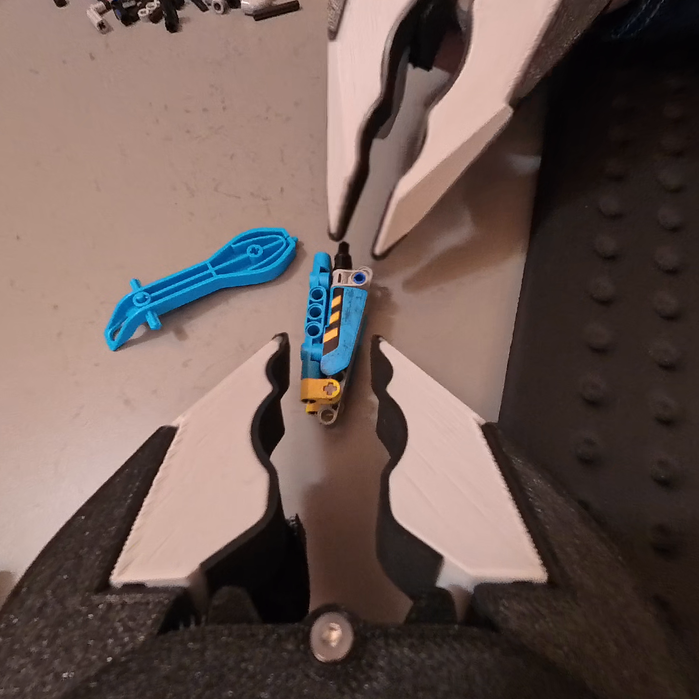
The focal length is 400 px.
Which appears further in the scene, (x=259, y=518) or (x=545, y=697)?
(x=259, y=518)

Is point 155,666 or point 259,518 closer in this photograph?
point 155,666

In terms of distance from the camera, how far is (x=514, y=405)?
5.98 inches

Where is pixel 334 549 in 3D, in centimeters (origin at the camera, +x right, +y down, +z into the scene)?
(-0.6, 7.5, 14.1)

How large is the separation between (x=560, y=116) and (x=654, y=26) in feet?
0.21

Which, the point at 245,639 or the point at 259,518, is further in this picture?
the point at 259,518

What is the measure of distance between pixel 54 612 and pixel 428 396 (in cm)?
8.5

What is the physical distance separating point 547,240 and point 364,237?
0.270ft

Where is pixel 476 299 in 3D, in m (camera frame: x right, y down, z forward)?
(0.058, -0.022, 0.185)

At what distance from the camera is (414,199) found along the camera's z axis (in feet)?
0.50

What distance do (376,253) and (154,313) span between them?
98mm

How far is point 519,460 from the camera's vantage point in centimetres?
8.4

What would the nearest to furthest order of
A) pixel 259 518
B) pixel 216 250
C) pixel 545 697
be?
pixel 545 697 → pixel 259 518 → pixel 216 250

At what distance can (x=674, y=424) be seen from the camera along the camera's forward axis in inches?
5.48

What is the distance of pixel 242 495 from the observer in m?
0.07

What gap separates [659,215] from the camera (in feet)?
0.58

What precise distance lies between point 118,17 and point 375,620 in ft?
1.26

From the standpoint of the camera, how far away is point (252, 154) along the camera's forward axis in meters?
0.23

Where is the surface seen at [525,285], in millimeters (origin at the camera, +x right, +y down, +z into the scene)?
(77, -27, 180)

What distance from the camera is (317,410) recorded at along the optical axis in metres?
0.15

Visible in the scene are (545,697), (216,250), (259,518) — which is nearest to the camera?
(545,697)

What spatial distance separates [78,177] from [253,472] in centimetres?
22.9

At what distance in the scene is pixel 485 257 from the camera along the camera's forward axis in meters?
0.20
